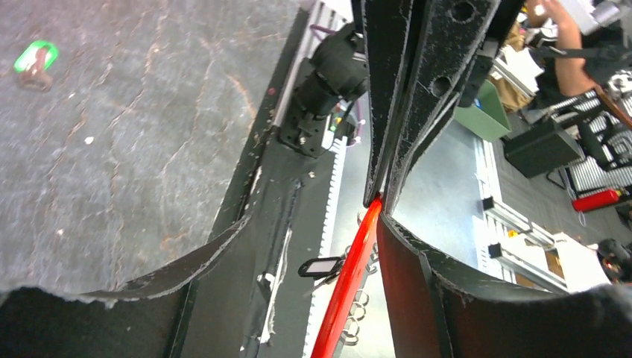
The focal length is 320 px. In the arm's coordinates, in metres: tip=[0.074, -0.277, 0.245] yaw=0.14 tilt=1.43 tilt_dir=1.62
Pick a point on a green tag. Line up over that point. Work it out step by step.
Green tag: at (24, 61)
Going straight down, the gripper lands at: (196, 299)
Gap right in the image: about -0.212 m
Gap up in the image: about 0.211 m
Image right, in the arm's axes = (cos(yaw), sin(yaw)) = (cos(0.14), sin(0.14)) = (0.990, 0.140)
Image up, in the arm's axes = (-sin(yaw), cos(yaw)) = (-0.140, 0.990)
Move = gap right * image right + gap up * image up = -0.212 * (0.990, 0.140) + 0.211 * (-0.140, 0.990) = (-0.239, 0.179) m
Goal = tip + move = (0.074, -0.277) + (-0.239, 0.179) = (-0.165, -0.098) m
Distance to move = sqrt((-0.239)^2 + 0.179^2) = 0.299 m
Lined up already (within 0.02 m)? 0.299 >= 0.02, so no
